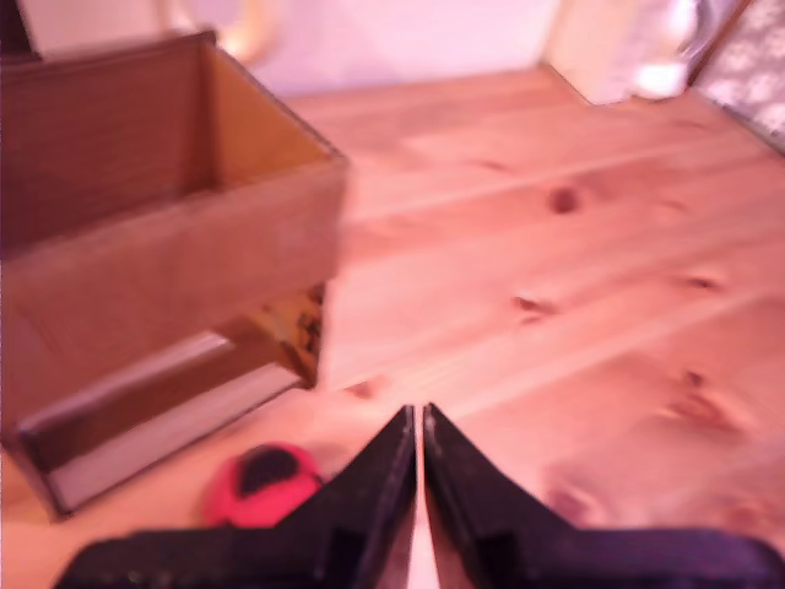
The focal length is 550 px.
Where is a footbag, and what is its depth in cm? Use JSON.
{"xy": [263, 485], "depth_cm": 26.9}
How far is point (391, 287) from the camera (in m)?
0.403
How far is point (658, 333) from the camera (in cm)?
41.6
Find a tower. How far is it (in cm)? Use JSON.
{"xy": [161, 233], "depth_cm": 17.8}
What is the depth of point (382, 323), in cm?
38.1
